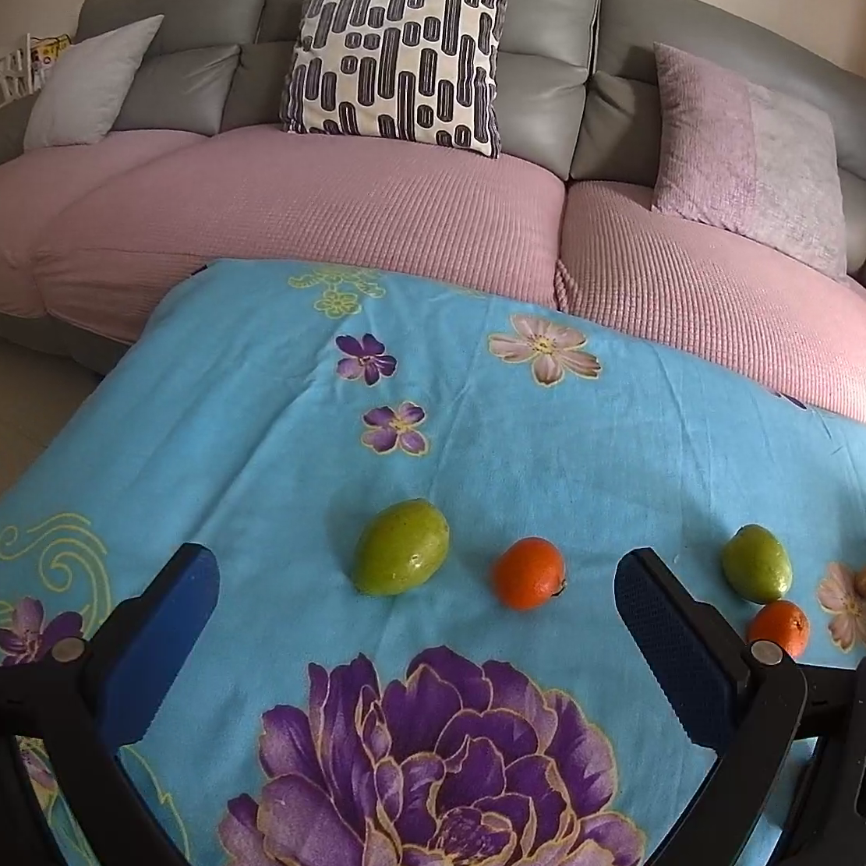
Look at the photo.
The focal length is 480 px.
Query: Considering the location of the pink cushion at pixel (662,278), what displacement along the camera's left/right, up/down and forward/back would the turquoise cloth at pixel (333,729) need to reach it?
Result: Right: 0.315 metres, then up: 0.281 metres, then forward: 0.310 metres.
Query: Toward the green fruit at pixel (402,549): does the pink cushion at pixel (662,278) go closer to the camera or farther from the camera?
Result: Closer.
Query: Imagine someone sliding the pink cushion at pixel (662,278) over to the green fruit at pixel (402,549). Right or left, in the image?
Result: Left.
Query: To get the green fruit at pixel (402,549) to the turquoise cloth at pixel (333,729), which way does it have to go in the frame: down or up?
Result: Down.
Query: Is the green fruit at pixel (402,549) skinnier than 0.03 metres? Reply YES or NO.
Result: NO.
